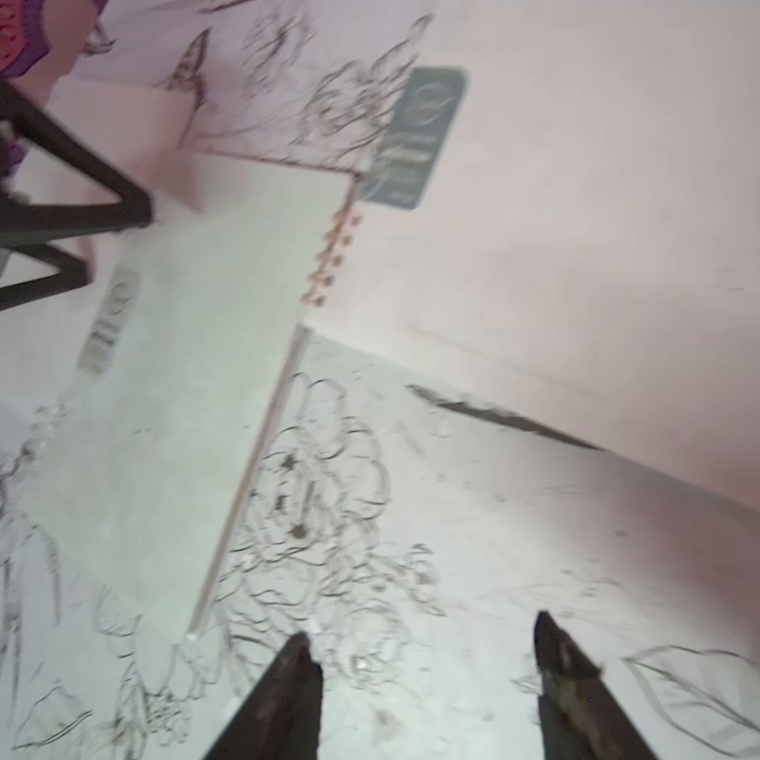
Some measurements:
If this photo were mirrored left to right, would the leaf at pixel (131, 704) end up on the left half?
(A) yes
(B) no
=> B
To centre the leaf in a zoomed-in view, which direction should the image itself be dragged, left or right?
(A) right
(B) left
=> A
